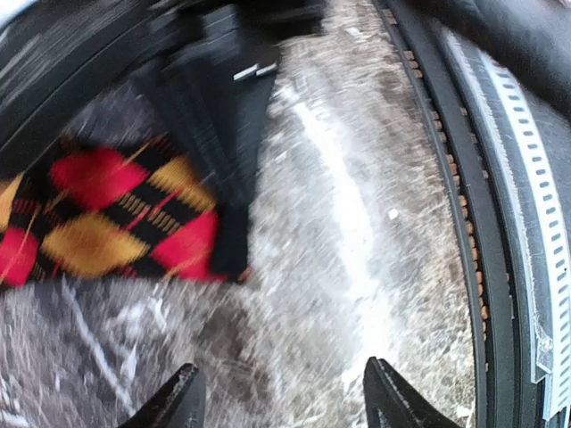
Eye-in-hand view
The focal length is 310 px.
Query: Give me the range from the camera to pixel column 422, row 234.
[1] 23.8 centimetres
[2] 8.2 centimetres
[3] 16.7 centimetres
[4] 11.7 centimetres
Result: [3] 16.7 centimetres
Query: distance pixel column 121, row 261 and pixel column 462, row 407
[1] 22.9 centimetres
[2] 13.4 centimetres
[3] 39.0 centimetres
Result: [1] 22.9 centimetres
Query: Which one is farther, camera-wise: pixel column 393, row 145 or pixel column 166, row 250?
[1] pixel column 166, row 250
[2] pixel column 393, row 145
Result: [2] pixel column 393, row 145
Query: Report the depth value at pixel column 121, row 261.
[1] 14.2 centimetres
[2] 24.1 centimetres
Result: [1] 14.2 centimetres
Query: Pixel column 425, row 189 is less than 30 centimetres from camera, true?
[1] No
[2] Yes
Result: [2] Yes
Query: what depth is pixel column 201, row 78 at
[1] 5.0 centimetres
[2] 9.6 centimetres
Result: [2] 9.6 centimetres
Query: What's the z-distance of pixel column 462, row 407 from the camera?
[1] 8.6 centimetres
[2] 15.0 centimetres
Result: [2] 15.0 centimetres
